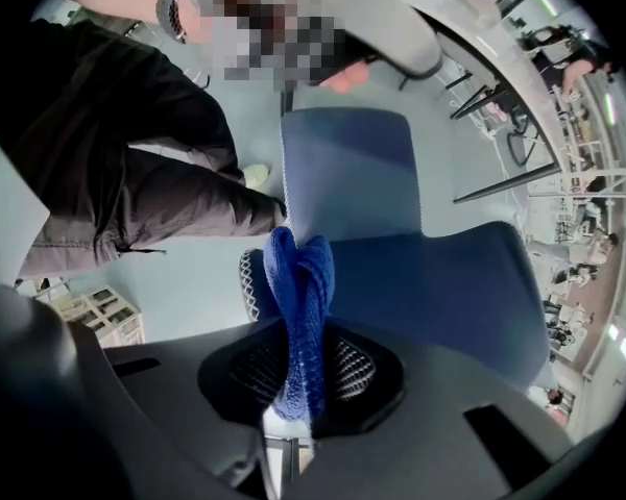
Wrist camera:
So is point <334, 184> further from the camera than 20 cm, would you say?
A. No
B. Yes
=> B
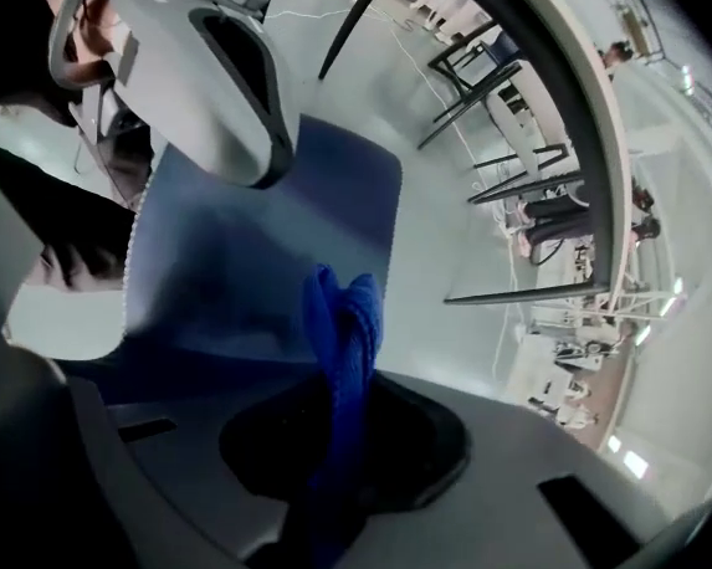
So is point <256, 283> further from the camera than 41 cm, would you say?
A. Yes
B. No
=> B
